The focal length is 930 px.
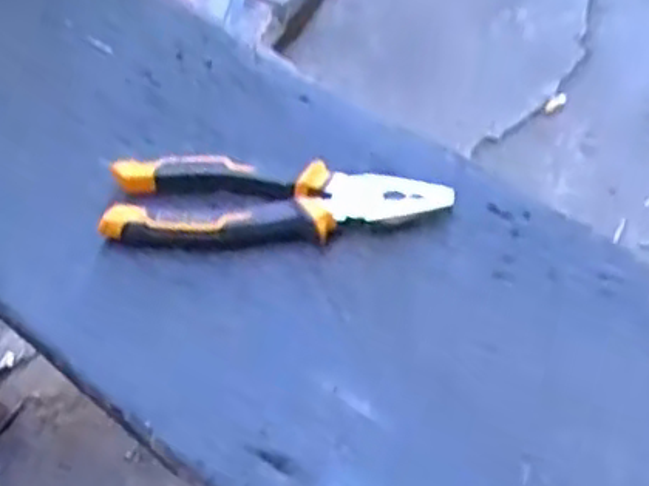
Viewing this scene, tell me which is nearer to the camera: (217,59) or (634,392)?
(634,392)

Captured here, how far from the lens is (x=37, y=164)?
1.854ft

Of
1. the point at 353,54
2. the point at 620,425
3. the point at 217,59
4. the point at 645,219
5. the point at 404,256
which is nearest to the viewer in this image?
the point at 620,425

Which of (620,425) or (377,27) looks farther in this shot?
(377,27)

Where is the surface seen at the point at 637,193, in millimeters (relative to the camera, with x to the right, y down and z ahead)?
(339, -54, 1043)

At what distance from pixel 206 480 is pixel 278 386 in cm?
6.1

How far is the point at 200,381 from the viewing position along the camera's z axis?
1.621 ft

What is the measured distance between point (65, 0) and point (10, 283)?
9.14 inches

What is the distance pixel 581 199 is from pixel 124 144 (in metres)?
0.613

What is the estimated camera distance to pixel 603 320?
512 millimetres

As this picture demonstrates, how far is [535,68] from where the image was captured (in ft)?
3.749

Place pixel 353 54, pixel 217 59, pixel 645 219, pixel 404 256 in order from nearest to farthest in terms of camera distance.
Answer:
pixel 404 256
pixel 217 59
pixel 645 219
pixel 353 54

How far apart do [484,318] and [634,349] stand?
0.077m

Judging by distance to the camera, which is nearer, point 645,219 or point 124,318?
point 124,318

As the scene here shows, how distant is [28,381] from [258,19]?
0.535 m

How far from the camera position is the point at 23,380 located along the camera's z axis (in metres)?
0.928

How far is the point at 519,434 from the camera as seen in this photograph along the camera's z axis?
0.481m

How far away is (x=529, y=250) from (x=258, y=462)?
19.3 cm

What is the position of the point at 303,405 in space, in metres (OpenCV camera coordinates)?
(-0.011, 0.084, 0.487)

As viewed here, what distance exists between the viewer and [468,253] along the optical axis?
0.535 metres

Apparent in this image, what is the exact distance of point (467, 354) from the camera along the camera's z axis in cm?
50.4

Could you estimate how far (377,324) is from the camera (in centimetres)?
51.4

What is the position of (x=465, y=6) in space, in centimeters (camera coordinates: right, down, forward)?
(18.0, -30.2, 119.7)
